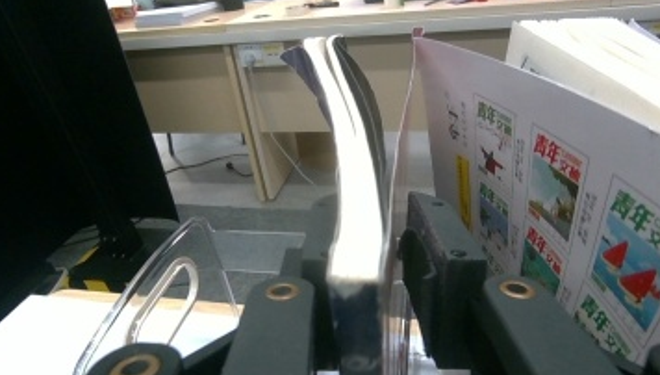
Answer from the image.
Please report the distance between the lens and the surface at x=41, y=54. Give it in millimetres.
Roughly 1142 millimetres.

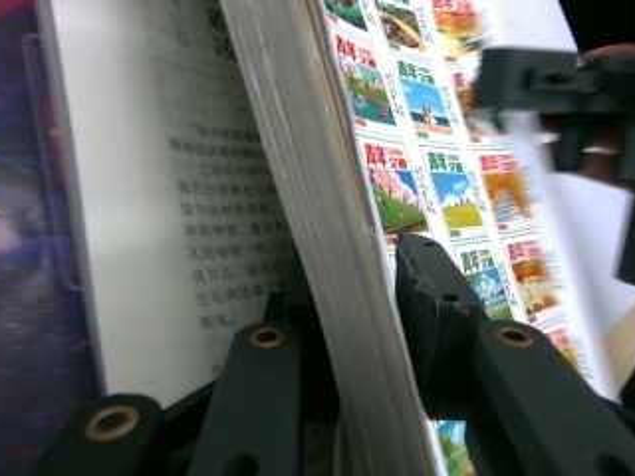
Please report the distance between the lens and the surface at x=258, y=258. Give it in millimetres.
Roughly 97 millimetres.

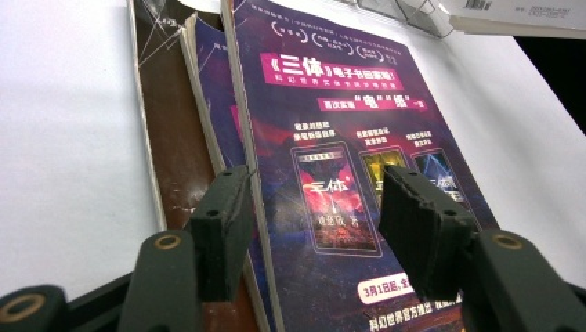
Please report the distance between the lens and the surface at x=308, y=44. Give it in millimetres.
Roughly 219 millimetres.

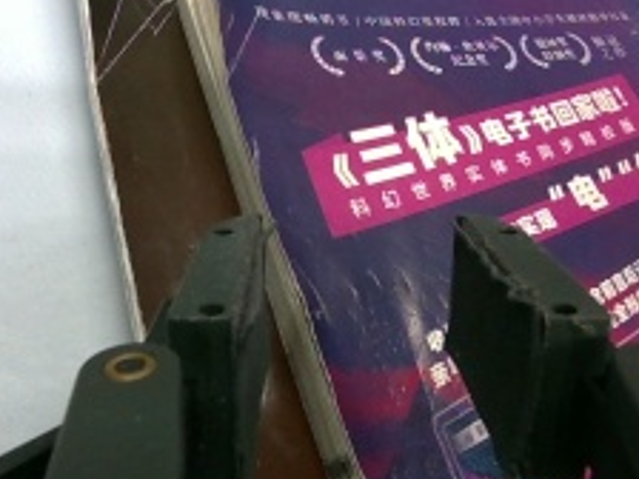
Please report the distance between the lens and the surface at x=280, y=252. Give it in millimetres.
Roughly 136 millimetres.

